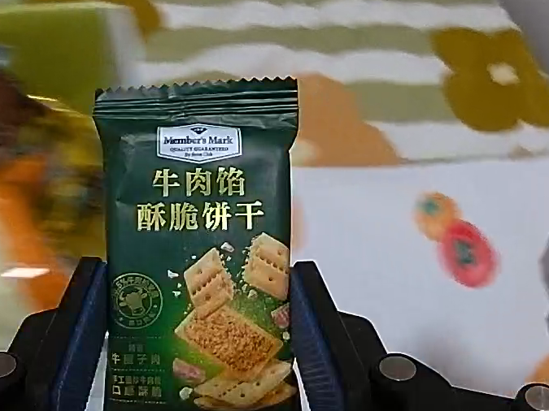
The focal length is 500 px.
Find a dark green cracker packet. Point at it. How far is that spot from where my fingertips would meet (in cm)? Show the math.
Where the fingertips would meet: pixel (198, 280), depth: about 13.1 cm
Dark green cracker packet: pixel (197, 157), depth: about 12.7 cm
Forward = object depth - fingertip depth = 12.7 - 13.1 = -0.4 cm
Right of the fingertips: about 0.0 cm
Down from the fingertips: about -3.3 cm
Distance = sqrt(forward^2 + right^2 + down^2) = sqrt((-0.4)^2 + 0.0^2 + (-3.3)^2) = 3.3 cm
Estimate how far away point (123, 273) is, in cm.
12.1
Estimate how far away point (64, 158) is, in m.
0.293
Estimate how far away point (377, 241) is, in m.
0.368
